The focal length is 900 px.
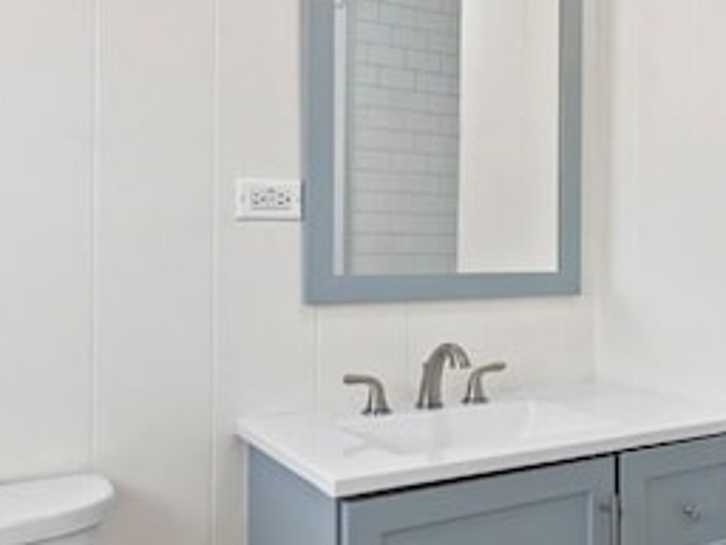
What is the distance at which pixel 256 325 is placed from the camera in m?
1.79

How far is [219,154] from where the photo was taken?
1766 millimetres

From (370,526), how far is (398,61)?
3.20ft

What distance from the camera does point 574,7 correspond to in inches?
80.0

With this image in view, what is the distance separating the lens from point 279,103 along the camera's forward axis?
180cm

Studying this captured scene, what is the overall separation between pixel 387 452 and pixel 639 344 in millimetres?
750

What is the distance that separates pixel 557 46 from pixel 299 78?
0.62m

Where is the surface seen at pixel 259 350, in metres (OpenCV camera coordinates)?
(-0.18, 0.15, 1.80)

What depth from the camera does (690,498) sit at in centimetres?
157

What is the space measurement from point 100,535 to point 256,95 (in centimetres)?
83

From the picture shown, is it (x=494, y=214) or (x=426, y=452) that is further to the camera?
(x=494, y=214)

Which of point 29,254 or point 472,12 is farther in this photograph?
point 472,12

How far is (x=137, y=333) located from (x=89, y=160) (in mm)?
307

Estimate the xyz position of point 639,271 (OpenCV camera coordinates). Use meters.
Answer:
(0.62, 0.00, 1.95)

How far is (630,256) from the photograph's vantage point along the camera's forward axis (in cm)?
198

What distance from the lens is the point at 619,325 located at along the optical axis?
201cm

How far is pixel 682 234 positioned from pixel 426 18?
71cm

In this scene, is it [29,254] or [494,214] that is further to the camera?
[494,214]

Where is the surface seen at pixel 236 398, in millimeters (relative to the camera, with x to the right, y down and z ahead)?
(-220, 236, 1782)

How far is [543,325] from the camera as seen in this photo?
80.1 inches

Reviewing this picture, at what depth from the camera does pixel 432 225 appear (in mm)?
1928
